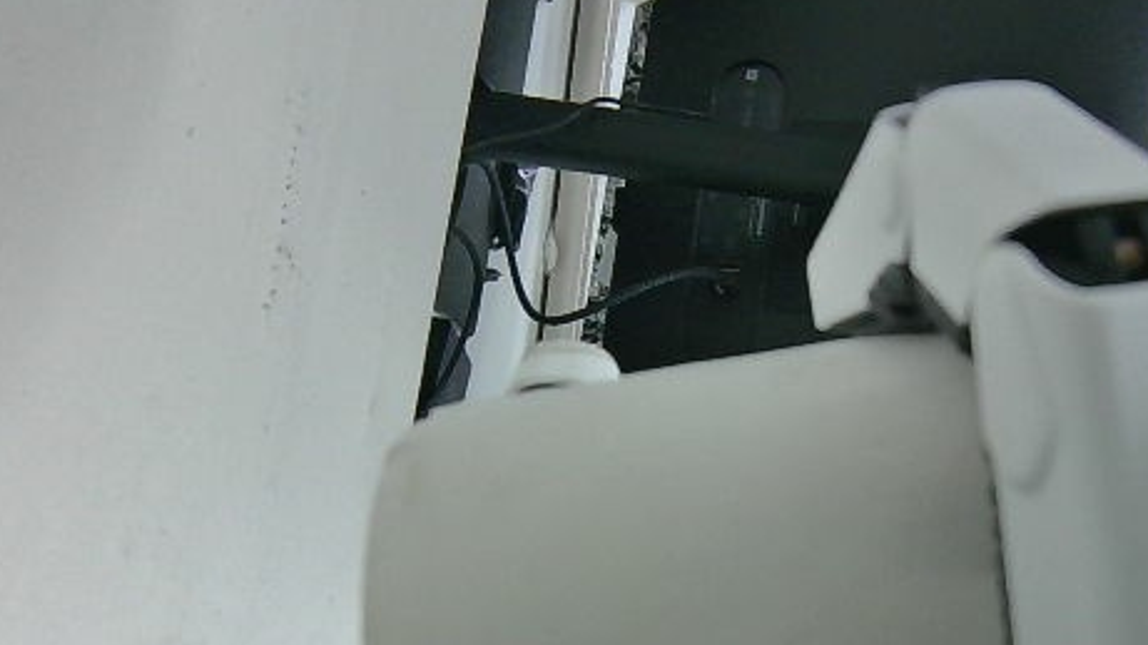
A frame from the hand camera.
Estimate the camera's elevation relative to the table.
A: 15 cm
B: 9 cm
A: 15 cm

